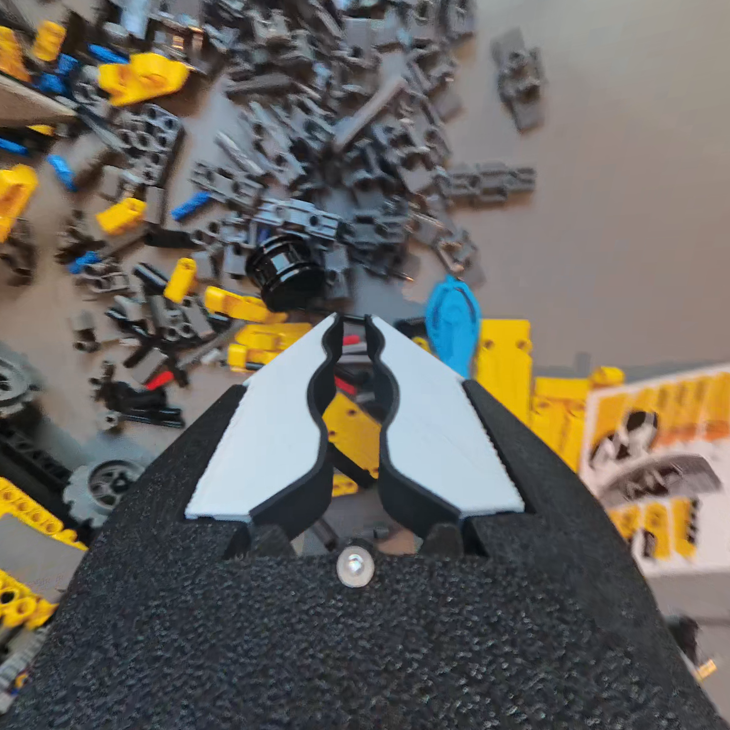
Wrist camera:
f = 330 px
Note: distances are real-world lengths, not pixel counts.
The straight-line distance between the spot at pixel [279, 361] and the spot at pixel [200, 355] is 3.5 in.
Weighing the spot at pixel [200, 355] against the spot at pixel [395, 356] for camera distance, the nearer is the spot at pixel [395, 356].
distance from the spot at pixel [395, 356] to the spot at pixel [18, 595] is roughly 7.5 in
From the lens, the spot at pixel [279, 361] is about 4.1 in away.
